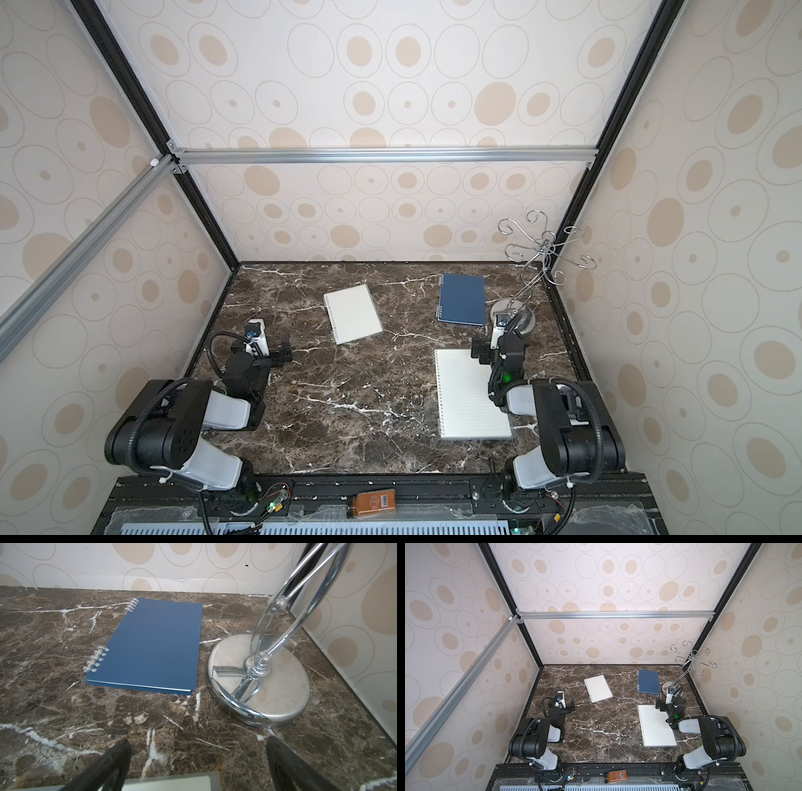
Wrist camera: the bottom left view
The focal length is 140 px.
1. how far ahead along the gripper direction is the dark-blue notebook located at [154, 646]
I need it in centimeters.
About 15.7 cm along the axis.
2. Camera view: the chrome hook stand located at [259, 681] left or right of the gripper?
For the chrome hook stand located at [259, 681], it's right.
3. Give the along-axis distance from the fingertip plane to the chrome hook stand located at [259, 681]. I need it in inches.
About 3.7 in, forward only.
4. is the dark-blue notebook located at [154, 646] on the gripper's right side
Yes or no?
No.
